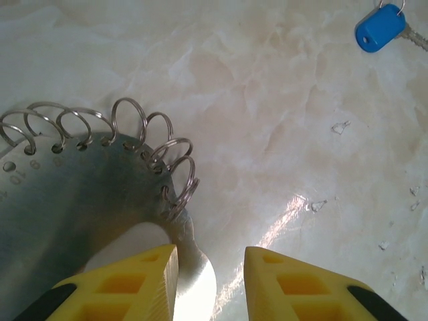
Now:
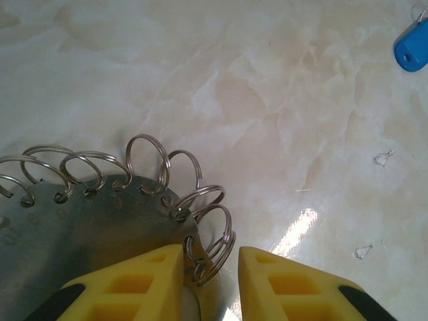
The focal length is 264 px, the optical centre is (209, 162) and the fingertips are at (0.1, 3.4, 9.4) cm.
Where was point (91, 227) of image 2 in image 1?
[82, 174]
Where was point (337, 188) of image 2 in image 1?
[296, 151]
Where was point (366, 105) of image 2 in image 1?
[326, 80]
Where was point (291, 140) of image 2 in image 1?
[256, 108]
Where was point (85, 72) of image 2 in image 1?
[76, 45]
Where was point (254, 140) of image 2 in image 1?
[223, 107]
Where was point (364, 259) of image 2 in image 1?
[318, 212]
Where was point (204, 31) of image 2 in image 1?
[181, 12]
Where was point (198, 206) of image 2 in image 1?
[172, 161]
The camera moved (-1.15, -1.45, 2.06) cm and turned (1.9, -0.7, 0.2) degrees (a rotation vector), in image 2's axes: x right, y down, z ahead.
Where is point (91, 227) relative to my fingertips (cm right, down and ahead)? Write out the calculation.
Match in image 1: (82, 174)
Lens distortion: small
With the camera's turn undone = (82, 174) rotated by (-1.9, 0.7, -0.2) degrees = (86, 183)
Disparity in y = 183 − 227 = -44 px
Pixels from centre = 183 − 162 = 21 px
Depth = (focal length × move down − pixels from centre × move ahead) ÷ disparity = (264 × (-1.45) − 21 × 2.06) ÷ (-44) = (-382.8 − 43.26) ÷ (-44) = -426.06 ÷ (-44) = 9.7 cm
Right of the camera = (x − centre x) × depth ÷ focal length = (91 − 209) × 9.7 ÷ 264 = -4.3 cm
Down from the camera = (y − centre y) × depth ÷ focal length = (227 − 162) × 9.7 ÷ 264 = 2.4 cm
Offset = (right, down, depth) − fingertips = (-4.3, 2.4, 9.7) − (0.1, 3.4, 9.4) = (-4.4, -1.0, 0.3) cm
Between the fingers? maybe
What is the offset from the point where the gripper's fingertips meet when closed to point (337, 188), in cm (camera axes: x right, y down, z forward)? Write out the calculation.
Match in image 1: (296, 151)
Lens distortion: small
With the camera's turn undone = (296, 151) rotated by (-1.9, 0.7, -0.2) degrees = (299, 159)
Disparity in x = 299 − 337 = -38 px
Pixels from centre = 299 − 209 = 90 px
Depth = (focal length × move right − pixels from centre × move ahead) ÷ disparity = (264 × (-1.15) − 90 × 2.06) ÷ (-38) = (-303.6 − 185.4) ÷ (-38) = -489 ÷ (-38) = 12.9 cm
Right of the camera = (x − centre x) × depth ÷ focal length = (337 − 209) × 12.9 ÷ 264 = 6.3 cm
Down from the camera = (y − centre y) × depth ÷ focal length = (188 − 162) × 12.9 ÷ 264 = 1.3 cm
Offset = (right, down, depth) − fingertips = (6.3, 1.3, 12.9) − (0.1, 3.4, 9.4) = (6.2, -2.1, 3.5) cm
Between the fingers? no
